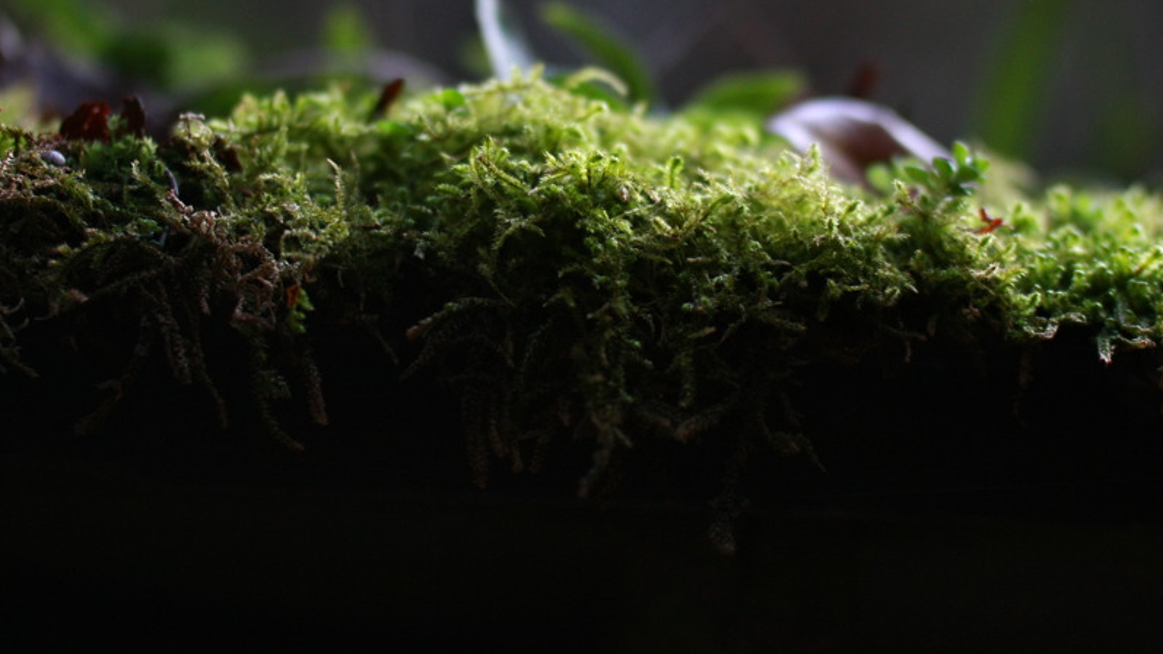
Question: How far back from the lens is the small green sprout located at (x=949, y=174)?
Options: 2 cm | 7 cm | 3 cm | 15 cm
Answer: 15 cm

